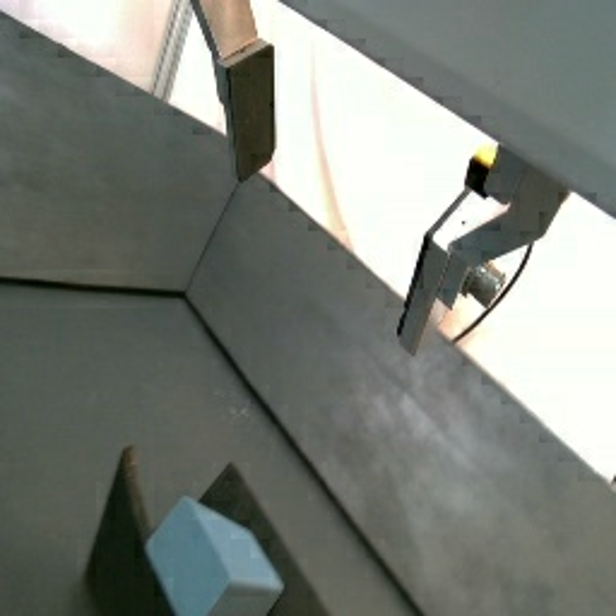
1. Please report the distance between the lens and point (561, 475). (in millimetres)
Estimated at 372 mm.
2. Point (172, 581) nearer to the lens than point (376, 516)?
Yes
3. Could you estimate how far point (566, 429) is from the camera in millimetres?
Approximately 421 mm.
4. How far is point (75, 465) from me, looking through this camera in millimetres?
It's about 270 mm away.
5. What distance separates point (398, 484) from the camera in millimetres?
I'd say 383 mm.
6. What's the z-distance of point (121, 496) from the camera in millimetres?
202 mm or so.
